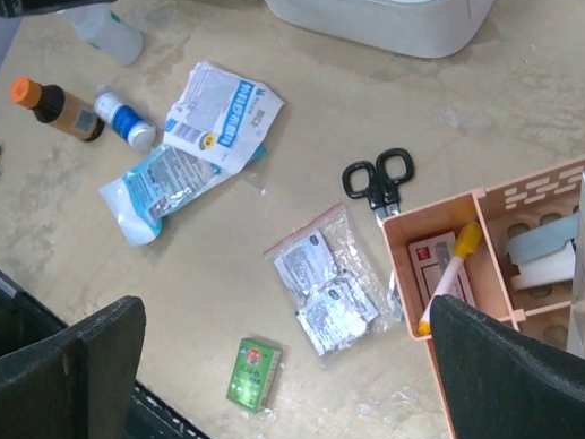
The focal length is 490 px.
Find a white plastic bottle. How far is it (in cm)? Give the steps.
Location: (101, 29)
Edge pixels: (90, 44), (115, 15)
Size in pixels = √((115 − 90)² + (44 − 15)²) = 38 px
Actual size ≈ 4.2 cm
Depth = focal length × actual size / size in pixels = 490 × 4.2 / 38 = 54.2 cm
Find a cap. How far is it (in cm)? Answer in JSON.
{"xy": [24, 89], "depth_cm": 50.4}
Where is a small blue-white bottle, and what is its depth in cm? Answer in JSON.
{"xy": [114, 112], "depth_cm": 53.3}
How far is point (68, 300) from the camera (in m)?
0.565
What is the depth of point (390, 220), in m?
0.332
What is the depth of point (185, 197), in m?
0.497
